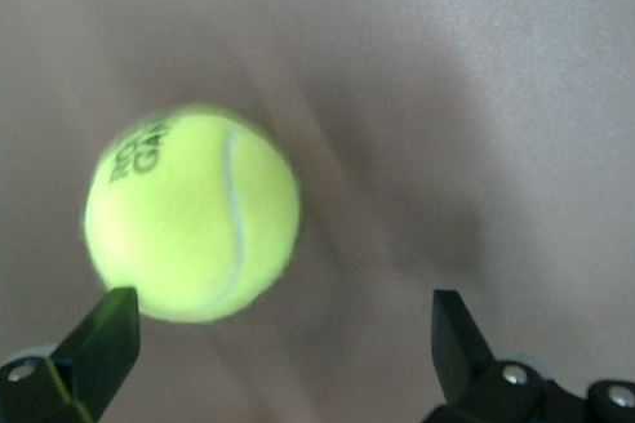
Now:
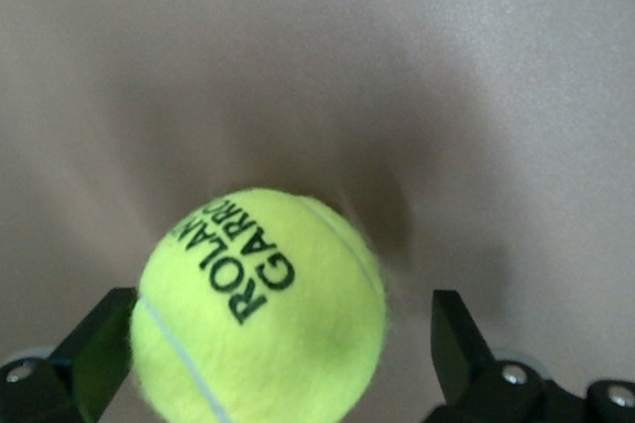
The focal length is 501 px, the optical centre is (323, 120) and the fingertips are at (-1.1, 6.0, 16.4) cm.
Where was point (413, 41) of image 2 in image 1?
out of view
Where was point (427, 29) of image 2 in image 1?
out of view
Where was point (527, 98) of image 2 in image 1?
[504, 49]
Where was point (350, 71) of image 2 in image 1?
[350, 27]
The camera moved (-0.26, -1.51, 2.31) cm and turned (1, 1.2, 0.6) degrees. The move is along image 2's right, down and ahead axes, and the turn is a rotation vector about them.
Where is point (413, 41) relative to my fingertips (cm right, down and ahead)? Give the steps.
In image 1: out of view, so can't triangulate
Depth by eye ≈ 15.1 cm
Right of the camera = (x − centre x) × depth ÷ focal length = (413 − 323) × 15.1 ÷ 501 = 2.7 cm
Down from the camera = (y − centre y) × depth ÷ focal length = (41 − 120) × 15.1 ÷ 501 = -2.4 cm
From the fingertips = (right, down, depth) − fingertips = (2.7, -2.4, 15.1) − (-1.1, 6.0, 16.4) = (3.8, -8.4, -1.3) cm
Between the fingers? no
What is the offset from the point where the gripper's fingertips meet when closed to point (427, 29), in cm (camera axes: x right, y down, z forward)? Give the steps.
In image 1: out of view, so can't triangulate
Depth by eye ≈ 15.0 cm
Right of the camera = (x − centre x) × depth ÷ focal length = (427 − 323) × 15.0 ÷ 501 = 3.1 cm
Down from the camera = (y − centre y) × depth ÷ focal length = (29 − 120) × 15.0 ÷ 501 = -2.7 cm
From the fingertips = (right, down, depth) − fingertips = (3.1, -2.7, 15.0) − (-1.1, 6.0, 16.4) = (4.2, -8.7, -1.4) cm
Between the fingers? no
